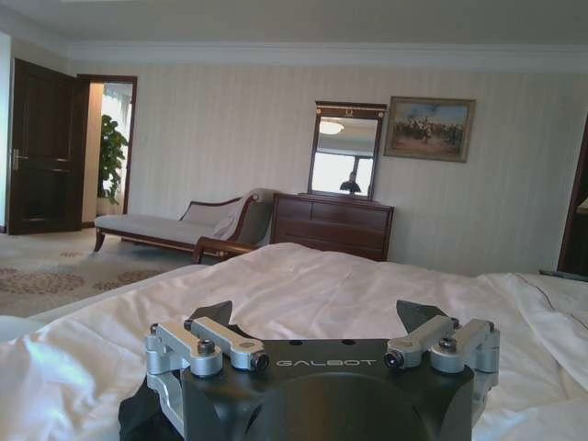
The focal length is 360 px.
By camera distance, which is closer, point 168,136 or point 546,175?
point 546,175

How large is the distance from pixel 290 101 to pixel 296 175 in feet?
2.559

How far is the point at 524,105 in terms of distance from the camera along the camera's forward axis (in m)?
3.241

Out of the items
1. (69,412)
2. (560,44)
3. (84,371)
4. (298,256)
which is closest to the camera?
(69,412)

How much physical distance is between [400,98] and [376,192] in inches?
36.73

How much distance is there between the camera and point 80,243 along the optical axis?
3.922 m

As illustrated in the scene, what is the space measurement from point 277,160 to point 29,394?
11.494ft

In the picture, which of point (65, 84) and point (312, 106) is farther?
point (65, 84)

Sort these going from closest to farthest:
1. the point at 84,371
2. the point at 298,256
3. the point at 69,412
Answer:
the point at 69,412 < the point at 84,371 < the point at 298,256

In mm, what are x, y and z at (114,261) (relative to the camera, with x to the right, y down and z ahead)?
(-1715, 348, 3433)

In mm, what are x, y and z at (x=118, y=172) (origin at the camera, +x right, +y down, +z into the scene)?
(-2492, -743, 5095)

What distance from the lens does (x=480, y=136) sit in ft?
10.995

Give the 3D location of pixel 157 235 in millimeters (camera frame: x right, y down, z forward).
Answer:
(-1339, 105, 3535)

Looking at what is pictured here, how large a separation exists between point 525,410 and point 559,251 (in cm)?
331.4

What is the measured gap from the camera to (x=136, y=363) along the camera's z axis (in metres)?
0.617

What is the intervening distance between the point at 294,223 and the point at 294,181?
24.34 inches

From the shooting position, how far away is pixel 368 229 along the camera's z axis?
3.233m

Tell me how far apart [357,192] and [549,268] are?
73.87 inches

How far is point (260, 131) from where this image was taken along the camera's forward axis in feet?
12.819

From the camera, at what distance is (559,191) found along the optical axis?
3212 mm

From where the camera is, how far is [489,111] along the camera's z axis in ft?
10.888

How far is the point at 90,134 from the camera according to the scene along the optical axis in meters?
4.620

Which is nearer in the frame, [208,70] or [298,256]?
[298,256]
